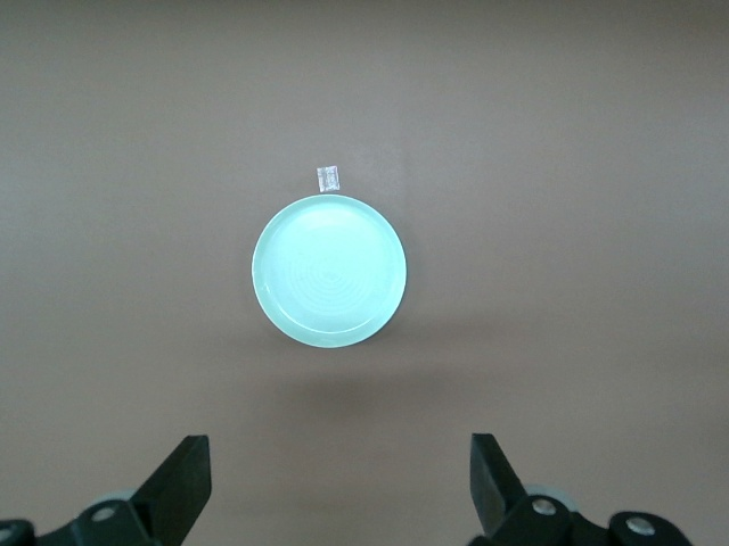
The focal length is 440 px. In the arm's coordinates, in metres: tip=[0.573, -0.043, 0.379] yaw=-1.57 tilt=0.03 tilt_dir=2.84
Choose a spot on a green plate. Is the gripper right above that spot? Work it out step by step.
Green plate: at (330, 270)
Spot straight below the gripper: (362, 292)
Error right in the picture ≈ -0.038 m
Error up in the picture ≈ 0.029 m
Picture right, in the arm's axes = (cos(yaw), sin(yaw)) = (cos(-1.57), sin(-1.57)) = (0.001, -1.000)
Picture up, in the arm's axes = (-sin(yaw), cos(yaw)) = (1.000, 0.001)
Move = error right × picture right + error up × picture up = -0.038 × (0.001, -1.000) + 0.029 × (1.000, 0.001) = (0.029, 0.038) m
Goal = tip + move = (0.573, -0.043) + (0.029, 0.038) = (0.602, -0.005) m
Distance to move = √(0.029² + 0.038²) = 0.048 m
Lined up (within 0.02 m)? 0.048 ≥ 0.02, so no
